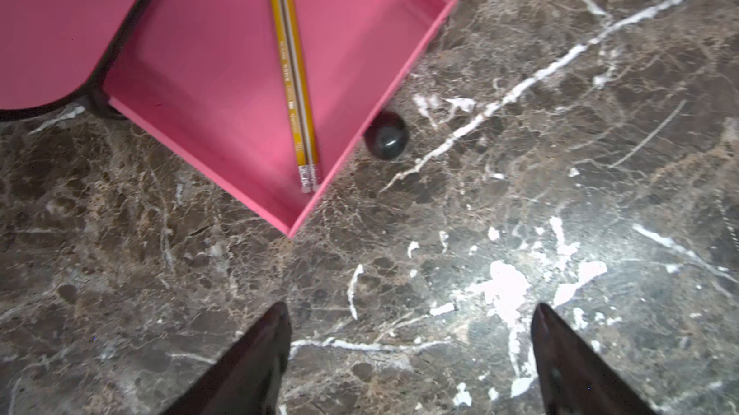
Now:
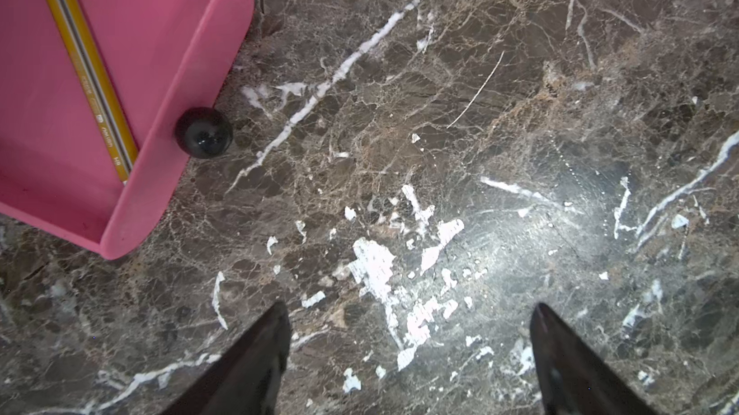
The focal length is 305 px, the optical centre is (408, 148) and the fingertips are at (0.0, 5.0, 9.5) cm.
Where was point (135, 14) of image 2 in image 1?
[338, 13]
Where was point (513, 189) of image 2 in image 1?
[666, 242]
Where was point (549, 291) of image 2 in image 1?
[683, 354]
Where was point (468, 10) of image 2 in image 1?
[654, 53]
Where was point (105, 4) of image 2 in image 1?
[313, 0]
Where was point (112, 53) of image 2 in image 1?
[310, 47]
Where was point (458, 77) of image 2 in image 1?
[631, 119]
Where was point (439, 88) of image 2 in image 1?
[608, 126]
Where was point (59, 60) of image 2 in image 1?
[265, 46]
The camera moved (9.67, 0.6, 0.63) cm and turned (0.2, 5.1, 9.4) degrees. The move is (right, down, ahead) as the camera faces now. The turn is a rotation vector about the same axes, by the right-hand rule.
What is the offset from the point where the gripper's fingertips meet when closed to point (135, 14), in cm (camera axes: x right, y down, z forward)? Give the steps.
In image 1: (338, 13)
Lens distortion: small
With the camera's turn undone = (338, 13) rotated by (-0.2, -5.1, -9.4) degrees = (287, 26)
Parallax in x = 287 - 135 = 152 px
Pixels from centre = 287 - 408 = -121 px
Depth = (focal length * move right - pixels from centre * move ahead) / parallax = (305 * 9.67 - (-121) * 0.63) / 152 = (2949.35 - (-76.23)) / 152 = 3025.58 / 152 = 19.9 cm
Right of the camera ~ -17.9 cm
Down from the camera ~ -8.2 cm
From the fingertips = (right, down, depth) - fingertips = (-17.9, -8.2, 19.9) - (0.0, 5.0, 9.5) = (-17.9, -13.2, 10.4) cm
Would the fingertips close on that exact spot? no
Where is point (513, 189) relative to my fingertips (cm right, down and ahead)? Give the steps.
In image 1: (666, 242)
Lens distortion: small
With the camera's turn undone = (666, 242) rotated by (-0.2, -5.1, -9.4) degrees = (634, 198)
Parallax in x = 634 - 513 = 121 px
Pixels from centre = 634 - 408 = 226 px
Depth = (focal length * move right - pixels from centre * move ahead) / parallax = (305 * 9.67 - 226 * 0.63) / 121 = (2949.35 - 142.38) / 121 = 2806.97 / 121 = 23.2 cm
Right of the camera ~ 8.0 cm
Down from the camera ~ 2.9 cm
From the fingertips = (right, down, depth) - fingertips = (8.0, 2.9, 23.2) - (0.0, 5.0, 9.5) = (8.0, -2.1, 13.7) cm
Would the fingertips close on that exact spot? no
